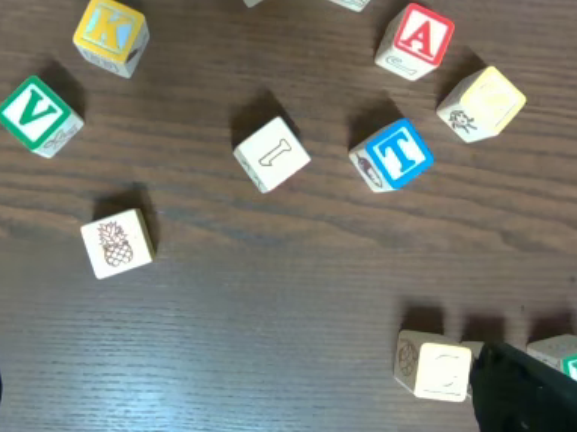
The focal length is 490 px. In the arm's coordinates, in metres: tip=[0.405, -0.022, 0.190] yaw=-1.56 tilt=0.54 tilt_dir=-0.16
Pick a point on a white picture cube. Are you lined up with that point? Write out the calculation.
White picture cube: pixel (269, 153)
Where the gripper would land: (196, 277)
Gap right in the image ≈ 0.038 m
Gap up in the image ≈ 0.070 m
Image right, in the arm's axes = (cos(yaw), sin(yaw)) = (cos(-1.56), sin(-1.56)) = (0.011, -1.000)
Image up, in the arm's axes = (-sin(yaw), cos(yaw)) = (1.000, 0.011)
Move = gap right · image right + gap up · image up = 0.038 · (0.011, -1.000) + 0.070 · (1.000, 0.011) = (0.070, -0.037) m
Target = tip + move = (0.405, -0.022) + (0.070, -0.037) = (0.475, -0.059) m
Distance to move = √(0.070² + (-0.037)²) = 0.079 m
Lined up (within 0.02 m)? 0.079 ≥ 0.02, so no
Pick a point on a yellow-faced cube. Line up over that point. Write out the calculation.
Yellow-faced cube: pixel (481, 106)
Where the gripper would land: (196, 277)
Gap right in the image ≈ 0.159 m
Gap up in the image ≈ 0.099 m
Image right, in the arm's axes = (cos(yaw), sin(yaw)) = (cos(-1.56), sin(-1.56)) = (0.011, -1.000)
Image up, in the arm's axes = (-sin(yaw), cos(yaw)) = (1.000, 0.011)
Move = gap right · image right + gap up · image up = 0.159 · (0.011, -1.000) + 0.099 · (1.000, 0.011) = (0.101, -0.158) m
Target = tip + move = (0.405, -0.022) + (0.101, -0.158) = (0.506, -0.180) m
Distance to move = √(0.101² + (-0.158)²) = 0.188 m
Lined up already (within 0.02 m)? 0.188 ≥ 0.02, so no
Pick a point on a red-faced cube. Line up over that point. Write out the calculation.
Red-faced cube: pixel (417, 37)
Where the gripper would land: (196, 277)
Gap right in the image ≈ 0.121 m
Gap up in the image ≈ 0.138 m
Image right, in the arm's axes = (cos(yaw), sin(yaw)) = (cos(-1.56), sin(-1.56)) = (0.011, -1.000)
Image up, in the arm's axes = (-sin(yaw), cos(yaw)) = (1.000, 0.011)
Move = gap right · image right + gap up · image up = 0.121 · (0.011, -1.000) + 0.138 · (1.000, 0.011) = (0.139, -0.119) m
Target = tip + move = (0.405, -0.022) + (0.139, -0.119) = (0.544, -0.141) m
Distance to move = √(0.139² + (-0.119)²) = 0.183 m
Lined up already (within 0.02 m)? 0.183 ≥ 0.02, so no
